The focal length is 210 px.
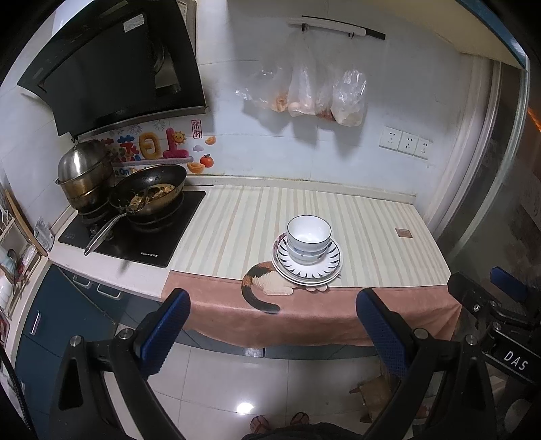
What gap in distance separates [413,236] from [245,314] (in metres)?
0.692

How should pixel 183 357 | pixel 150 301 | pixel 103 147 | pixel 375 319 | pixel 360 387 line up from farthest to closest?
pixel 183 357
pixel 360 387
pixel 103 147
pixel 150 301
pixel 375 319

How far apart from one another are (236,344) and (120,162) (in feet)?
3.326

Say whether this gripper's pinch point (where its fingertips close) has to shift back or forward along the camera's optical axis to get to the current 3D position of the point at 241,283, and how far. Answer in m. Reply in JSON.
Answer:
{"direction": "forward", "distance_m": 0.412}

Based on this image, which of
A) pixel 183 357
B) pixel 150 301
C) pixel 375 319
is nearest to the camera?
pixel 375 319

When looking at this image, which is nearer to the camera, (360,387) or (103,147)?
(103,147)

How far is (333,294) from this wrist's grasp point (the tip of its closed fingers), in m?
0.447

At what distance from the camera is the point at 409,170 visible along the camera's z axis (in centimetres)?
76.2

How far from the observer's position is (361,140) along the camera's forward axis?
2.328 ft

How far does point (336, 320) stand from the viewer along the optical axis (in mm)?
481

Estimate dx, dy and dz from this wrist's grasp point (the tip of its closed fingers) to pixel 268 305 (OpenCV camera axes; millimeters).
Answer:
(-11, 155, 364)

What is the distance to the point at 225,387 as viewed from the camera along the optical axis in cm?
88.3

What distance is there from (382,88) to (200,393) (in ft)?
5.453

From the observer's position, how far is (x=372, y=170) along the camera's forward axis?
79.5cm

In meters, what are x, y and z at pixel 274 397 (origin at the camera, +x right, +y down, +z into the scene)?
(0.010, 0.910, 0.858)

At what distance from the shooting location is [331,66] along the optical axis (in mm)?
488

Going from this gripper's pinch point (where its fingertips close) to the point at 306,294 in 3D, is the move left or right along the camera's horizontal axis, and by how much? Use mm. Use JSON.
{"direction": "right", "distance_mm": 89}

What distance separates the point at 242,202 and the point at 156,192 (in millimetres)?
353

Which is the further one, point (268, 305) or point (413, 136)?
point (413, 136)

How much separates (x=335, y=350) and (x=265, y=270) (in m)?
0.638

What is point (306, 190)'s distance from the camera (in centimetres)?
88.1

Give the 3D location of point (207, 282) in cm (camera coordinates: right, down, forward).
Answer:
(-18.1, 14.5, 53.7)

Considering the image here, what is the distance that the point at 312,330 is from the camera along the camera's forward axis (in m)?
0.511

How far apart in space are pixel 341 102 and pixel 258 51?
1.088 ft

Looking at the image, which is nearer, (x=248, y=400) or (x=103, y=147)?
(x=103, y=147)

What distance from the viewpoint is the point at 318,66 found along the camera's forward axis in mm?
499

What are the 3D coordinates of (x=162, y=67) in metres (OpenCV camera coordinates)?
(-0.364, -0.532, 0.447)
